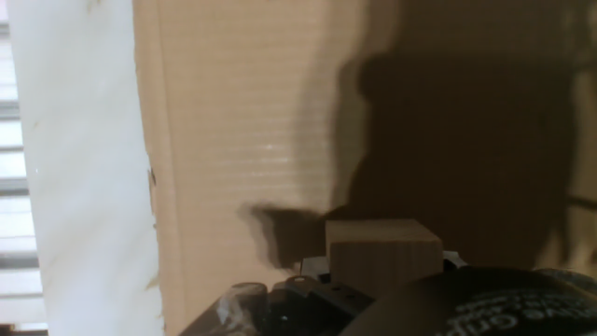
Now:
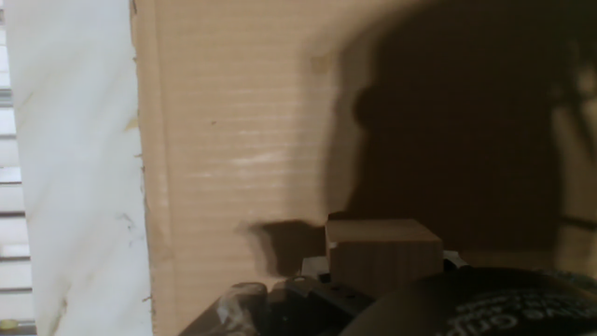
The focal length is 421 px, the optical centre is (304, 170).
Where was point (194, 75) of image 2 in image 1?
[212, 240]
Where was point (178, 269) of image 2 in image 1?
out of view
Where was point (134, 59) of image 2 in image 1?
[155, 225]
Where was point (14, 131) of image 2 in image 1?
[41, 291]
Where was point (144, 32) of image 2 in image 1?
[164, 201]
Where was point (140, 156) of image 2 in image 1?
[161, 317]
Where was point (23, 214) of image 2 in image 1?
out of view
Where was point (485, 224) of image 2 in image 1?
out of view
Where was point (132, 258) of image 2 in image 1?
out of view
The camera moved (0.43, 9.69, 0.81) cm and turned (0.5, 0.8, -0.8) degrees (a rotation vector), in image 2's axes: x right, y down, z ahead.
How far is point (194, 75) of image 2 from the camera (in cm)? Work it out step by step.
In image 1: (212, 240)
Lens distortion: small
Corrected for the turn = (212, 240) rotated by (-0.5, -0.8, 0.8) degrees = (205, 243)
Shift in y = 243 - 75 = 168 px
Pixels from centre = 243 - 170 = 73 px
Depth = (focal length * move down - pixels from centre * move ahead) / shift = (421 * 9.69 - 73 * 0.81) / 168 = (4079.49 - 59.13) / 168 = 4020.36 / 168 = 23.9 cm
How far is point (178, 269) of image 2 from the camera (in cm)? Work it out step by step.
In image 1: out of view, so can't triangulate
Estimated depth ≈ 25.0 cm
